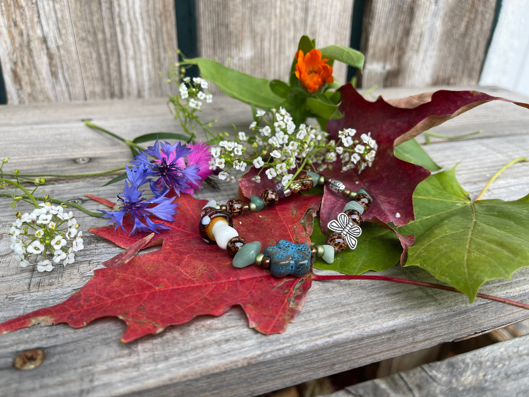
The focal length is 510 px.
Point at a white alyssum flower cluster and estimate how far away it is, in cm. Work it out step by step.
Location: (290, 148)
Endpoints: (211, 152), (376, 147)
Size in the image = sqrt((376 - 211)**2 + (152 - 147)**2) = 165 px
Real size ~ 8.0 cm
Distance = focal length * real size / size in the image = 510 * 8.0 / 165 = 24.7 cm
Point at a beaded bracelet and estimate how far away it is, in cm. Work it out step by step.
Location: (284, 249)
Endpoints: (201, 236), (360, 221)
Size in the image = sqrt((360 - 201)**2 + (236 - 221)**2) = 160 px
Real size ~ 6.6 cm
Distance = focal length * real size / size in the image = 510 * 6.6 / 160 = 21.0 cm
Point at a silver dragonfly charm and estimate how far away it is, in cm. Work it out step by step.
Location: (346, 229)
Endpoints: (336, 218), (357, 242)
Size in the image = sqrt((357 - 336)**2 + (242 - 218)**2) = 32 px
Real size ~ 1.3 cm
Distance = focal length * real size / size in the image = 510 * 1.3 / 32 = 20.7 cm
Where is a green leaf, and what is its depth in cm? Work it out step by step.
Location: (237, 84)
Endpoints: (185, 60), (279, 103)
Size in the image = sqrt((279 - 185)**2 + (103 - 60)**2) = 103 px
Real size ~ 6.2 cm
Distance = focal length * real size / size in the image = 510 * 6.2 / 103 = 30.7 cm
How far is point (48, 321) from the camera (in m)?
0.177
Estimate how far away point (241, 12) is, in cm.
36.8
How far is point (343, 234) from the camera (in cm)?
21.1
